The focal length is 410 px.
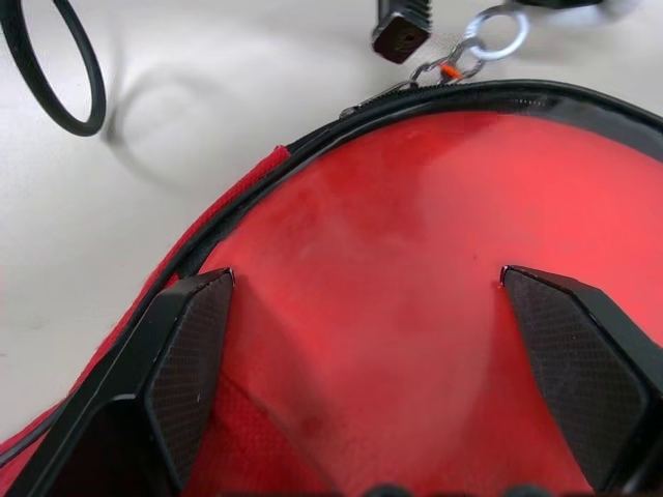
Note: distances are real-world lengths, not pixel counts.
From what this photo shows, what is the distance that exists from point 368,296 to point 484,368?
0.031m

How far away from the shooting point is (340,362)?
9.4cm

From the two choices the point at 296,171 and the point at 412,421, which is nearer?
the point at 412,421

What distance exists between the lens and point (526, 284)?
0.092 metres

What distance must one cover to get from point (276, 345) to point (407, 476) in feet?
0.127

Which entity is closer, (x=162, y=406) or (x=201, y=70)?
(x=162, y=406)

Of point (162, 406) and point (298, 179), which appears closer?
point (162, 406)

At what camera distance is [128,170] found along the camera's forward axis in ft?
0.452

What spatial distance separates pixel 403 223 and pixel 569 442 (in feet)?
0.201

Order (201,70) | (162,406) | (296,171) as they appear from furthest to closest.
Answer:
(201,70) → (296,171) → (162,406)

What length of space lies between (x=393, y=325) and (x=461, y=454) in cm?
3.0

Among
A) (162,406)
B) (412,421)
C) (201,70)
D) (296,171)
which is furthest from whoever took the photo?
(201,70)

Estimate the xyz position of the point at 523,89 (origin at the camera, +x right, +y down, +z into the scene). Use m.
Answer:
(0.068, -0.054, 0.141)

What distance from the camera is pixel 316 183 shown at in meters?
0.116

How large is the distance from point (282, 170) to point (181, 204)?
0.038 meters

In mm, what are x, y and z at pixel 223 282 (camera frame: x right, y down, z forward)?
(-24, 8, 94)

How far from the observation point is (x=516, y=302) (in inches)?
3.81

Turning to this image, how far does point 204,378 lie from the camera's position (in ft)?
0.257

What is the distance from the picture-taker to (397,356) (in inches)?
3.75

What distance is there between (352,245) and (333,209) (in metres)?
0.012

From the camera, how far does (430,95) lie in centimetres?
13.1

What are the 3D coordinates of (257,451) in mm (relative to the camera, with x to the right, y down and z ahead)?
(-14, 41, 82)

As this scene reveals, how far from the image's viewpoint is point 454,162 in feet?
0.403
